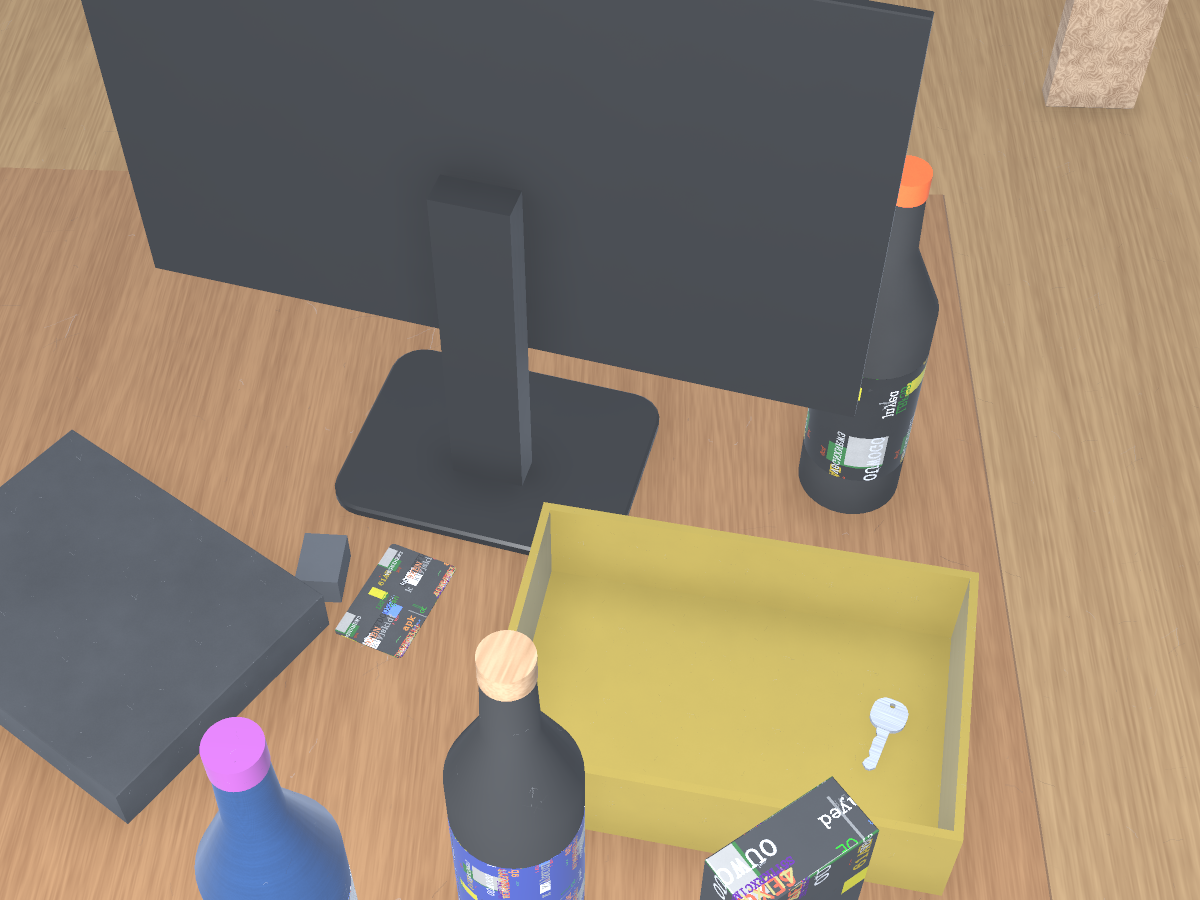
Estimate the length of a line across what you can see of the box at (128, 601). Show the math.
Real size: about 19.7 cm
Edge pixels: (20, 740), (197, 513)
Size in pixels = sqrt((197 - 20)^2 + (740 - 513)^2) = 288 px
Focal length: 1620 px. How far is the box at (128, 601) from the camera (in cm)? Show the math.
Distance = focal length * real size / size in pixels = 1620 * 19.7 / 288 = 110.8 cm
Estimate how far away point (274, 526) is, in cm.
120.4
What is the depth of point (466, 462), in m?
1.215
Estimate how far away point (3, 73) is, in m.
2.825
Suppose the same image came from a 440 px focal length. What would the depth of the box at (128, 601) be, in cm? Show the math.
Distance = focal length * real size / size in pixels = 440 * 19.7 / 288 = 30.1 cm
